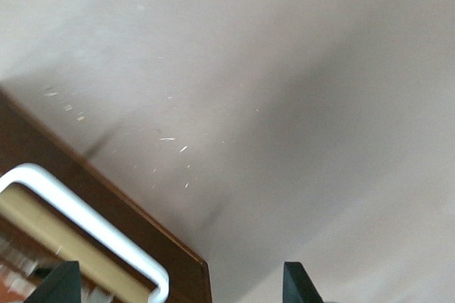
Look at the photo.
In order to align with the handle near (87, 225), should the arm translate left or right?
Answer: left
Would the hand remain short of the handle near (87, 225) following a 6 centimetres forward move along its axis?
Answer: yes
